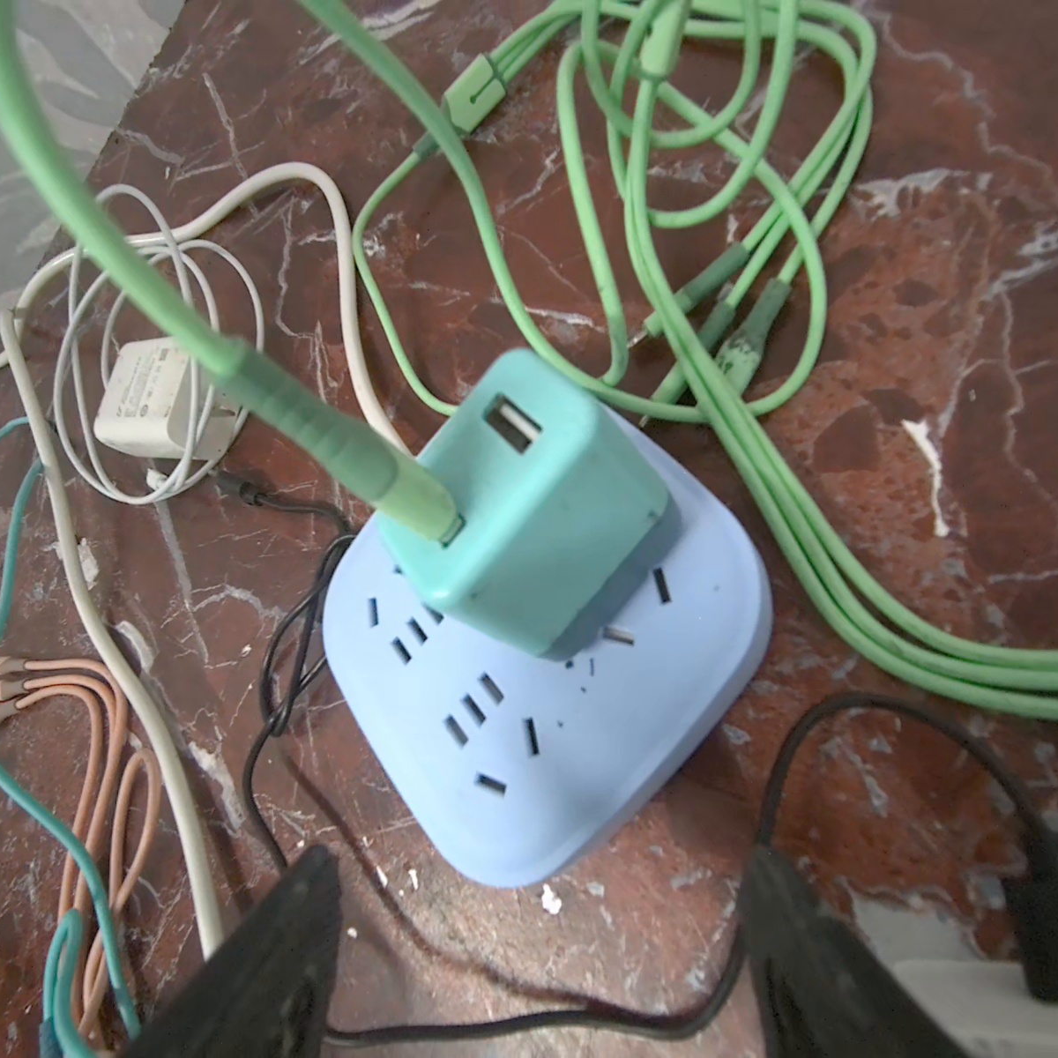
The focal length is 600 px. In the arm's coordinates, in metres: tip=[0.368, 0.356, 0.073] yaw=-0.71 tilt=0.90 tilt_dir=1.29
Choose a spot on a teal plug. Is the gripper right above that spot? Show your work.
Teal plug: at (568, 512)
Going straight down, the gripper lands at: (597, 846)
Error right in the image ≈ 0.014 m, ignoring height (the point only appears left of the landing spot because of the viewpoint)
Error up in the image ≈ 0.050 m
Image right, in the arm's axes = (cos(yaw), sin(yaw)) = (cos(-0.71), sin(-0.71)) = (0.758, -0.652)
Image up, in the arm's axes = (-sin(yaw), cos(yaw)) = (0.652, 0.758)
Move = error right · image right + error up · image up = 0.014 · (0.758, -0.652) + 0.050 · (0.652, 0.758) = (0.043, 0.029) m
New position = tip + move = (0.368, 0.356) + (0.043, 0.029) = (0.411, 0.385) m
Length of the move = √(0.043² + 0.029²) = 0.052 m
Lined up (within 0.02 m)? 0.052 ≥ 0.02, so no
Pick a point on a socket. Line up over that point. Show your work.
Socket: at (527, 751)
Going straight down, the gripper lands at: (597, 846)
Error right in the image ≈ -0.014 m
Error up in the image ≈ 0.017 m
Image right, in the arm's axes = (cos(yaw), sin(yaw)) = (cos(-0.71), sin(-0.71)) = (0.758, -0.652)
Image up, in the arm's axes = (-sin(yaw), cos(yaw)) = (0.652, 0.758)
Move = error right · image right + error up · image up = -0.014 · (0.758, -0.652) + 0.017 · (0.652, 0.758) = (0.000, 0.022) m
New position = tip + move = (0.368, 0.356) + (0.000, 0.022) = (0.368, 0.378) m
Length of the move = √(0.000² + 0.022²) = 0.022 m
Already lined up (within 0.02 m)? 0.022 ≥ 0.02, so no
